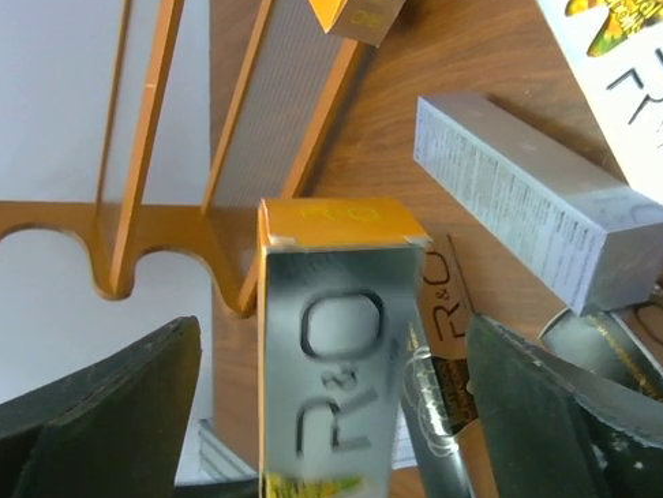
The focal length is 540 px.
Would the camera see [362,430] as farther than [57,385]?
Yes

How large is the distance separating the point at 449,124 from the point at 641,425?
0.826ft

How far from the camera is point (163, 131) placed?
0.742 meters

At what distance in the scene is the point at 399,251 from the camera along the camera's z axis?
15.1cm

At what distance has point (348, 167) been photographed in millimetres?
481

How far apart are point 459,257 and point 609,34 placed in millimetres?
171

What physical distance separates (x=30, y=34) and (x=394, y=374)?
698mm

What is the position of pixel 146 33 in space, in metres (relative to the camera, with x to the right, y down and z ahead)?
(-0.157, -0.183, 0.460)

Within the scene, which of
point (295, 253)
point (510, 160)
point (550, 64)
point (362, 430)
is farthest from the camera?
point (550, 64)

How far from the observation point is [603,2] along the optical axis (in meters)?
0.244

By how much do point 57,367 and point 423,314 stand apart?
552mm

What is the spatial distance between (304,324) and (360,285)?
0.065 ft

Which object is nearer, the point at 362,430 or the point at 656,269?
the point at 362,430

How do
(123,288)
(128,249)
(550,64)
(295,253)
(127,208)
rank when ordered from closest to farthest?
(295,253), (550,64), (127,208), (128,249), (123,288)

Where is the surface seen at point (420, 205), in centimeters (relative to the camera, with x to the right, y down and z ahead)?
(6.7, -3.3, 40.5)

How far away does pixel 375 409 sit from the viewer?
0.570 feet

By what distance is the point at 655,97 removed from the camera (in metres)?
0.224

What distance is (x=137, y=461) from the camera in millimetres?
103

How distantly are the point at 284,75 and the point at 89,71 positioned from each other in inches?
12.47

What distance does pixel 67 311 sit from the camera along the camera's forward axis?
0.694 m

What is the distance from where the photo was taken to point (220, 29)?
0.725 metres

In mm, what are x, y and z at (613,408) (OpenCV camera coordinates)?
(43, 24, 80)

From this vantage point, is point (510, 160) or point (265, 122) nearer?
point (510, 160)
